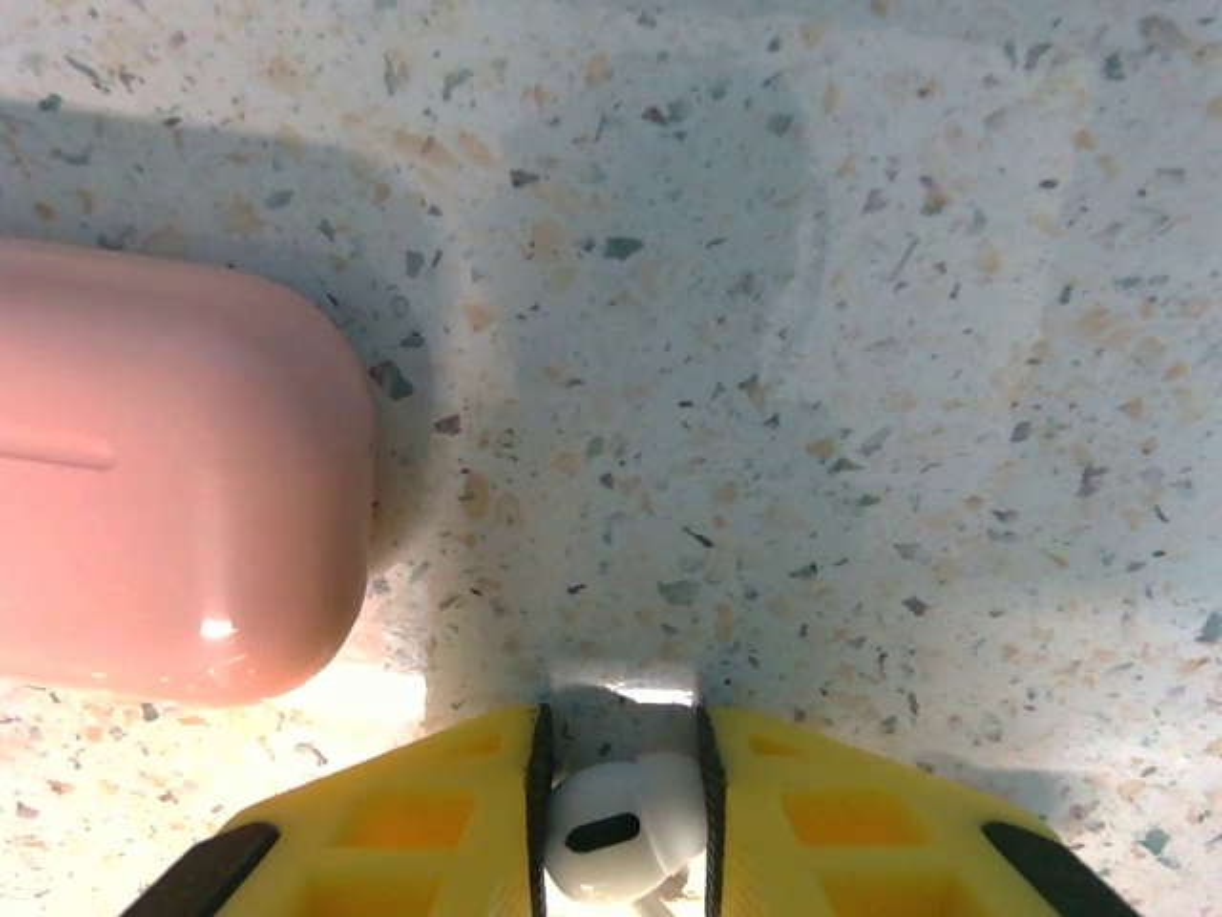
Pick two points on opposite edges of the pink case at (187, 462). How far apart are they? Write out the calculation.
Physical size ≈ 4.1 cm
Edges: (187, 264), (187, 698)
Size in the image = 698 - 264 = 434 px
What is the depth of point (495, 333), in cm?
7.8
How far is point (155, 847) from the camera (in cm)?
10.3
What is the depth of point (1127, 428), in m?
0.079
